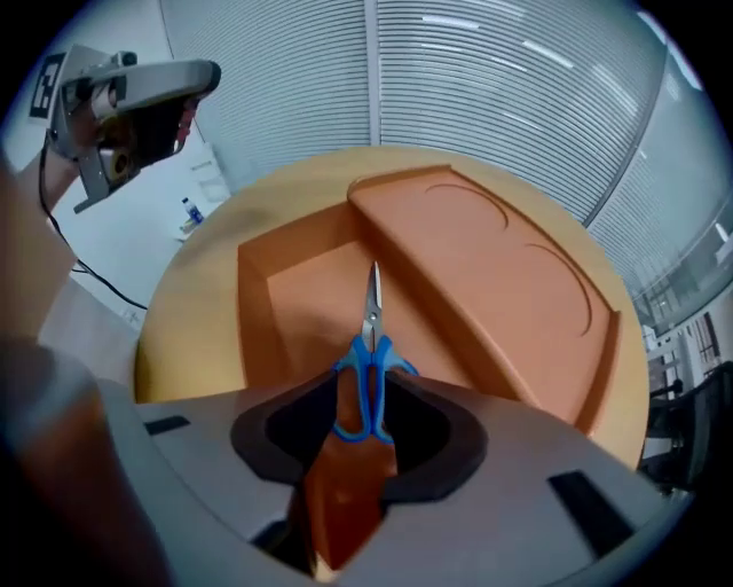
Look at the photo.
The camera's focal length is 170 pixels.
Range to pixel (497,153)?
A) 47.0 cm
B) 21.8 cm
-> A)
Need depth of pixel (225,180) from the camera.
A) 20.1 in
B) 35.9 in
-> B)
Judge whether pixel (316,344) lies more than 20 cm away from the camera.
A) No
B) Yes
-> A)
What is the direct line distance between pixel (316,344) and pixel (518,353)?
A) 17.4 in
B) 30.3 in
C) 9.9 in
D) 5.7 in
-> D)
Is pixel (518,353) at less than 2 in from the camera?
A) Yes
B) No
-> B)
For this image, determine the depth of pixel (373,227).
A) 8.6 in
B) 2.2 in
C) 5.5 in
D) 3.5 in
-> C)
